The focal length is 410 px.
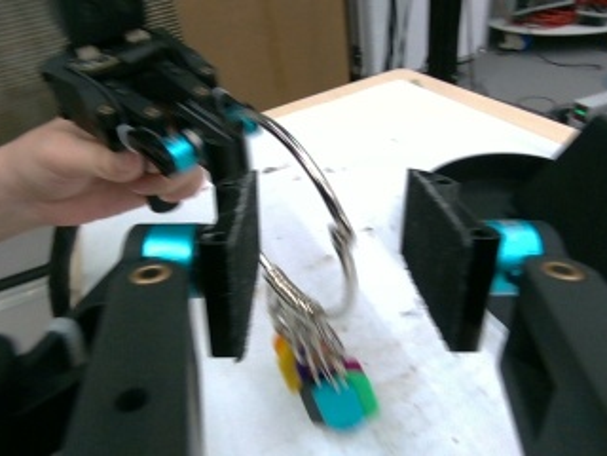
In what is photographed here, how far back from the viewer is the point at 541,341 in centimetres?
6.3

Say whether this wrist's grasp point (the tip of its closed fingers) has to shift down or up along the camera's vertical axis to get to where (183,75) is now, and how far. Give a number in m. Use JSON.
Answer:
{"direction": "up", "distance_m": 0.087}

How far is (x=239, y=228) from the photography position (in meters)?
0.09

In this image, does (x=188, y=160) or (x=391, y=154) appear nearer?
(x=188, y=160)

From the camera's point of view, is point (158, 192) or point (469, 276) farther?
point (158, 192)

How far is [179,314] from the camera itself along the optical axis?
0.07 m

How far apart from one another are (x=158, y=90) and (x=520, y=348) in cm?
21.3

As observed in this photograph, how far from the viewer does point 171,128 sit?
0.629ft

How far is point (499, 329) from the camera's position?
0.909ft

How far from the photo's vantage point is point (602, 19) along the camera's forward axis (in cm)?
234.5

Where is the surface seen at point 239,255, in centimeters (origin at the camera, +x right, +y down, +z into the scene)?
(-1.3, 0.6, 8.7)

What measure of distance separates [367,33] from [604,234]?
1852 millimetres

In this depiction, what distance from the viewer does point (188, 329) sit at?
0.07m

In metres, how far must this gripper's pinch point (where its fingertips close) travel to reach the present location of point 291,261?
0.25

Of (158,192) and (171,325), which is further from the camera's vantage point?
(158,192)

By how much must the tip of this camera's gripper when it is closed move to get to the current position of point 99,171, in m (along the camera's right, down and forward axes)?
(-0.120, -0.037, 0.113)

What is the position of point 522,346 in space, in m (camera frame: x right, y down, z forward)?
(0.039, 0.021, 0.074)

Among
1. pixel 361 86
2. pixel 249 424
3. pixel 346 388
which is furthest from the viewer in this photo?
pixel 361 86

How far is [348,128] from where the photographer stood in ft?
1.83

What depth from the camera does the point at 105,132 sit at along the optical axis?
18.6 centimetres

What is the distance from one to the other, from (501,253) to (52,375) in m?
0.08

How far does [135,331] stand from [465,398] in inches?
9.31

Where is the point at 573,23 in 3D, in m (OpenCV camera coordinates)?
(1.597, -1.207, 2.432)

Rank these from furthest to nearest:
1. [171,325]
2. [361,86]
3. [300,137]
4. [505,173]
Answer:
[361,86] > [300,137] > [505,173] > [171,325]

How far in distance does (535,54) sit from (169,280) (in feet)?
9.93

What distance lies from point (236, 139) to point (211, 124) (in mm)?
17

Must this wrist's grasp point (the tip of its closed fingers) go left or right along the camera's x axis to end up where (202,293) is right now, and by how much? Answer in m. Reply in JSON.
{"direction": "left", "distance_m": 0.028}
